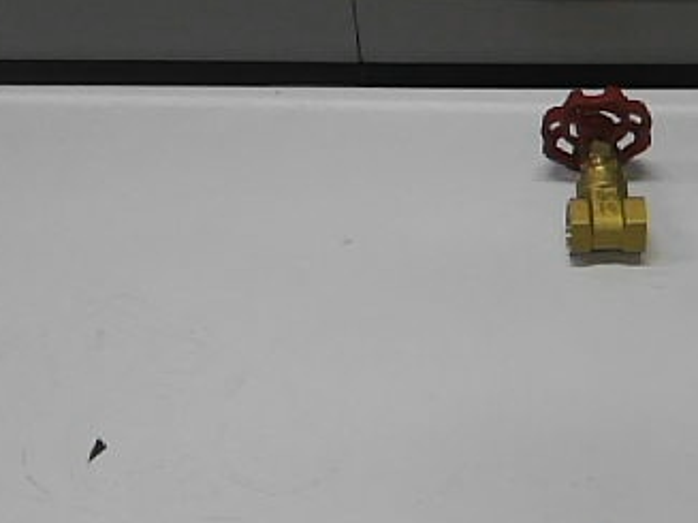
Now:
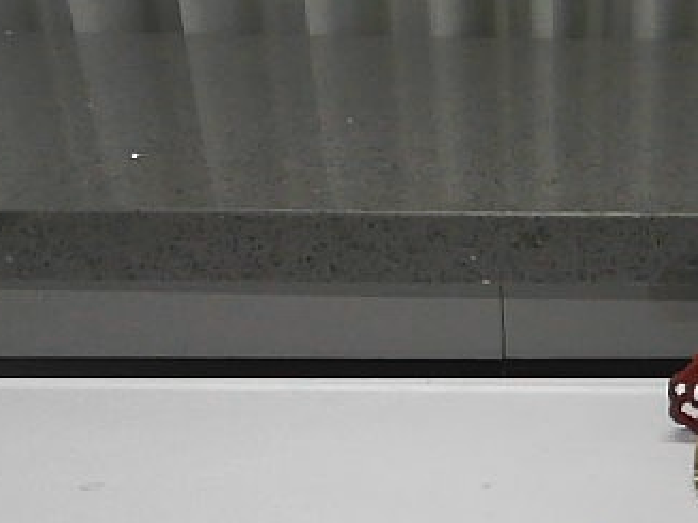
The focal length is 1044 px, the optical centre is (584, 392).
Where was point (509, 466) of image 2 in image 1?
[370, 214]
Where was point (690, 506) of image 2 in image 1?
[561, 267]
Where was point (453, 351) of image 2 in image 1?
[302, 55]
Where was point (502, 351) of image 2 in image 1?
[358, 53]
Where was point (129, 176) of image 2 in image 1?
out of view
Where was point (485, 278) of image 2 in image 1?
out of view
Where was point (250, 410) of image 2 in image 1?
[74, 135]
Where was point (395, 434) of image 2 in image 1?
[243, 169]
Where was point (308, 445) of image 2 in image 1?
[145, 184]
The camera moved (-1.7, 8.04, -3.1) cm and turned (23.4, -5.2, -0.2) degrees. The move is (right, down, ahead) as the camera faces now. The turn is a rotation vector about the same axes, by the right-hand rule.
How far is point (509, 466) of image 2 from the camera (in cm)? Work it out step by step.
In image 1: (370, 214)
Lens distortion: small
Without the rotation = (370, 214) rotated by (-23.4, 5.2, 0.2) degrees = (466, 646)
Disparity in y = 646 - 466 = 180 px
Pixels from centre = 646 - 392 = 254 px
Depth = (focal length · move down - pixels from centre · move ahead) / disparity = (1044 · 8.04 - 254 · (-3.1)) / 180 = (8393.76 - (-787.4)) / 180 = 9181.16 / 180 = 51.0 cm
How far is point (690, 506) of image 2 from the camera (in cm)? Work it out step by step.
In image 1: (561, 267)
Lens distortion: small
Without the rotation = (561, 267) rotated by (-23.4, 5.2, 0.2) degrees = (658, 703)
Disparity in y = 703 - 506 = 197 px
Pixels from centre = 703 - 392 = 311 px
Depth = (focal length · move down - pixels from centre · move ahead) / disparity = (1044 · 8.04 - 311 · (-3.1)) / 197 = (8393.76 - (-964.1)) / 197 = 9357.86 / 197 = 47.5 cm
